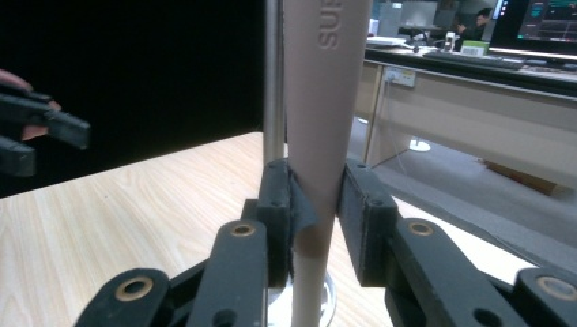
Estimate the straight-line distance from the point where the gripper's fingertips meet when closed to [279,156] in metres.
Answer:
0.160

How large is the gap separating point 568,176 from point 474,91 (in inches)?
20.15

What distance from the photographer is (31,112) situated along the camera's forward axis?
0.270 m

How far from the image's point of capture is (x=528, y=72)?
939 millimetres

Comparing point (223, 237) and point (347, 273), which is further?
point (347, 273)

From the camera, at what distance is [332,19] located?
0.205 feet

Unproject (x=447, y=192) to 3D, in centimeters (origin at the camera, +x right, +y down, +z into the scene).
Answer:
(96.2, 17.9, 178.3)

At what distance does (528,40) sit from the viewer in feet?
4.826

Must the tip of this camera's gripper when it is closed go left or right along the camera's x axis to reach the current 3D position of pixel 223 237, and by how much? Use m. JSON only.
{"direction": "left", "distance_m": 0.023}

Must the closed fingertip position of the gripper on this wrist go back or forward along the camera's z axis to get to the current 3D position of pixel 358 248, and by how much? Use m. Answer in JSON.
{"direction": "back", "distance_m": 0.035}

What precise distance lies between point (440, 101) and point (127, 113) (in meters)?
1.370

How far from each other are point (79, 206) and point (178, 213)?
157mm

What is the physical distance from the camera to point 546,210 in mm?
1652

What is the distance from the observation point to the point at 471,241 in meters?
0.443

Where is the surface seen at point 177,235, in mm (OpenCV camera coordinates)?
(-157, 102, 421)

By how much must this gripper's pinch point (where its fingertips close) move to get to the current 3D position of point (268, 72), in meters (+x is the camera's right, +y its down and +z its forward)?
(-0.024, -0.078, 0.124)

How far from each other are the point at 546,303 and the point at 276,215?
51 millimetres

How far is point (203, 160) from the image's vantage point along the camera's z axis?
61.4cm

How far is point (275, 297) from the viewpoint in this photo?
0.332 m

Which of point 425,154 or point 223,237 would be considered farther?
point 425,154

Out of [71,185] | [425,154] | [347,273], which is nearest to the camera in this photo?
[347,273]

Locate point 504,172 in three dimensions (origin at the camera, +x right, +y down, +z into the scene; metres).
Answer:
(1.442, 0.061, 1.959)

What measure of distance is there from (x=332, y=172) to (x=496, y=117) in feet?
5.102

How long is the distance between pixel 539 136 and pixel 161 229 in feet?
4.952

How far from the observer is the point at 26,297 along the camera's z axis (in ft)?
1.060

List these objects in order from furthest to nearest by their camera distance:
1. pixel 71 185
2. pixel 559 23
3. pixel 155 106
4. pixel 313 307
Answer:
pixel 559 23, pixel 155 106, pixel 71 185, pixel 313 307

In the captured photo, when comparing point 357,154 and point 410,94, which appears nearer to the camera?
point 410,94
